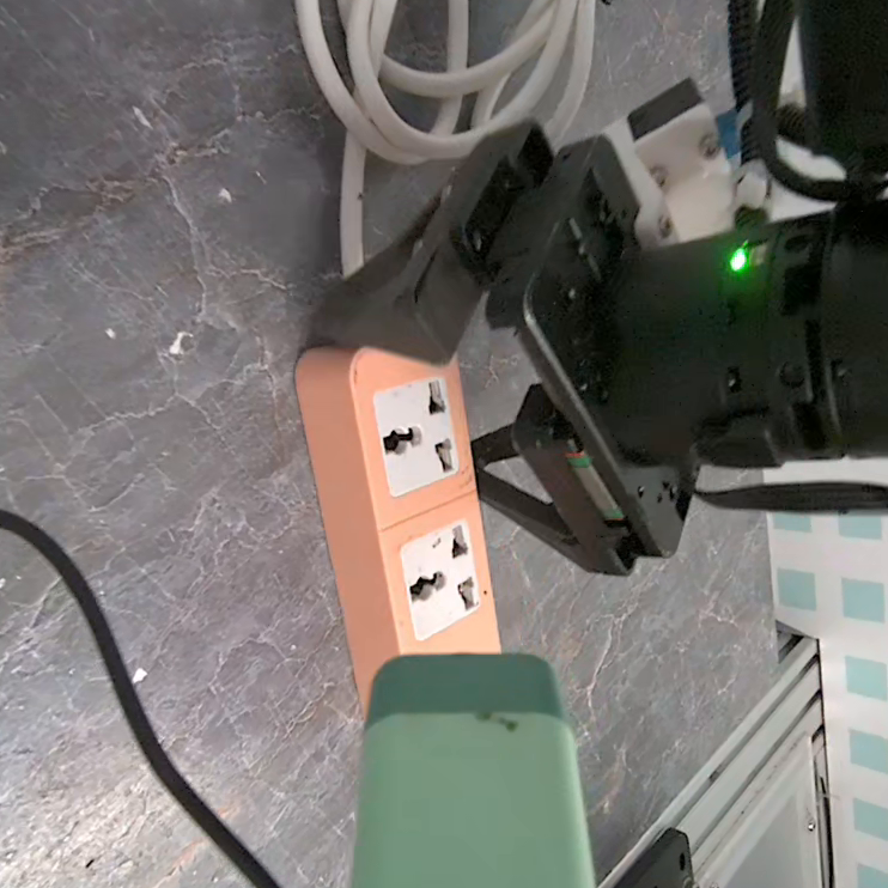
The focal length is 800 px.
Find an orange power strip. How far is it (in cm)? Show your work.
Pixel: (383, 412)
Edges: (325, 528), (478, 499)
Size in pixels = √((478 - 325)² + (528 - 499)²) = 156 px
True size ≈ 5.5 cm
Depth = focal length × true size / size in pixels = 800 × 5.5 / 156 = 28.2 cm
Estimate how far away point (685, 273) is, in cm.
20.2
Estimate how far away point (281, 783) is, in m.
0.28
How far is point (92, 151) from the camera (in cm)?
22.2
